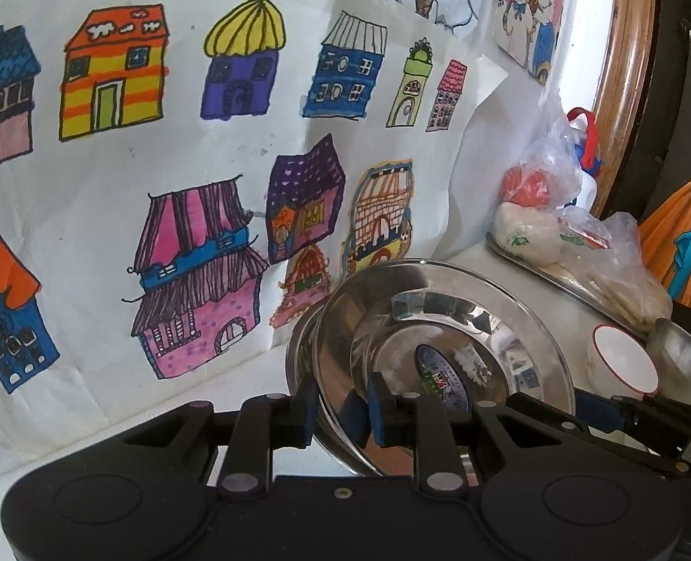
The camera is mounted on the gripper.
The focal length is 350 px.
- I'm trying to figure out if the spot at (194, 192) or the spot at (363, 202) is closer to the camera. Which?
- the spot at (194, 192)
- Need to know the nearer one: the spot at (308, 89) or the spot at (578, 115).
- the spot at (308, 89)
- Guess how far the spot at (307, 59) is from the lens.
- 0.137 m
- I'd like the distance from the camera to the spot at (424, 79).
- 0.208 m
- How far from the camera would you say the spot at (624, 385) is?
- 0.205 m
